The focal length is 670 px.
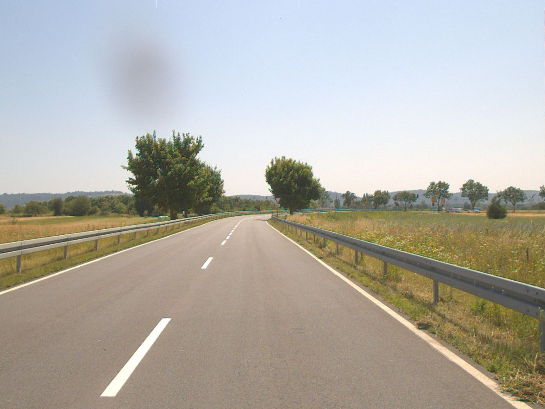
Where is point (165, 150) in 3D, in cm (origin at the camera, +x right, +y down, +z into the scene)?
(-1164, -553, 7261)

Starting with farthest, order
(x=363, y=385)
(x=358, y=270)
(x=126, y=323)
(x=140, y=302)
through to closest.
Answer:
(x=358, y=270) > (x=140, y=302) > (x=126, y=323) > (x=363, y=385)

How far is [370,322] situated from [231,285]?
4934mm

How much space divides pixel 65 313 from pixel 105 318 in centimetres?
70

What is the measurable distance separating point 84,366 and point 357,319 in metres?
4.20

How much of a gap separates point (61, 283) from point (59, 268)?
3.25 metres

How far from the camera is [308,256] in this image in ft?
71.6

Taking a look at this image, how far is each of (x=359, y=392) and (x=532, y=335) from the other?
3.04 metres

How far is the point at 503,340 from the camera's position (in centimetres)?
752

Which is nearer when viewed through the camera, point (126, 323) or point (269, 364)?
point (269, 364)

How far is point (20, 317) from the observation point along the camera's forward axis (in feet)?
31.2

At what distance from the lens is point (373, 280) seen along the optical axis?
46.7ft

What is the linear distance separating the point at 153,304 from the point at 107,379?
16.1 ft

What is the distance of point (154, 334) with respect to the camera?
26.9ft

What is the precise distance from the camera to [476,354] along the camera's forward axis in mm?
7266

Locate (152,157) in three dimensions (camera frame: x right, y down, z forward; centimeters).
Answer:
(-1272, -471, 7058)

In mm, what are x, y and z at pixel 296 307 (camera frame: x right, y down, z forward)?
(385, 1553, 10589)

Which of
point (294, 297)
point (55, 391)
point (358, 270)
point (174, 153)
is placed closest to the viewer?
point (55, 391)

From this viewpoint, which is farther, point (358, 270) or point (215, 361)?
point (358, 270)

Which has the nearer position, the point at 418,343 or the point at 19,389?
the point at 19,389

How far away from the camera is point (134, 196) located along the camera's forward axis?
73.4 metres

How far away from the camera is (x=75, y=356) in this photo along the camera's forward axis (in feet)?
23.0

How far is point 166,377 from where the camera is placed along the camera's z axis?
6152mm
